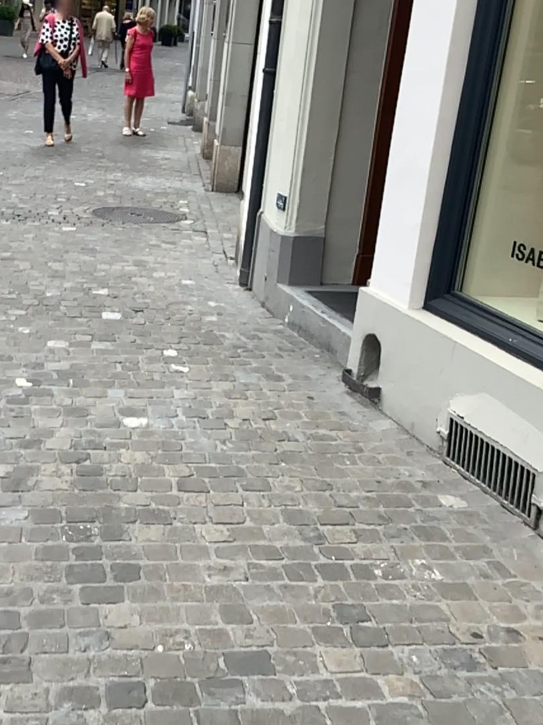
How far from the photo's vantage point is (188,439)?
3675 millimetres

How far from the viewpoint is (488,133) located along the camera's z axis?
12.7 feet

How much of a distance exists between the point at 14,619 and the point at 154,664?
1.18ft

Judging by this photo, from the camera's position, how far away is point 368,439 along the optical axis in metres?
3.83

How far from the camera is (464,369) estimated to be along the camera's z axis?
11.9ft

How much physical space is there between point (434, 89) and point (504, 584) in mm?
1775

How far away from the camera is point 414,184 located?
3.89m

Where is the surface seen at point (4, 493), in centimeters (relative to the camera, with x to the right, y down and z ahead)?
(-79, 39, 311)

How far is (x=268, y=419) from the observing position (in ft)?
12.9

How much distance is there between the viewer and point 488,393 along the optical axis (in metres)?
3.46

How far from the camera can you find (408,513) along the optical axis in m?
3.25

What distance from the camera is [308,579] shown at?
2817 millimetres

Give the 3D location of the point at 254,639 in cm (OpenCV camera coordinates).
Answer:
(-4, 64, 251)

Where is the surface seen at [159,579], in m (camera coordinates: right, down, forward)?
(-0.29, 0.55, 2.73)
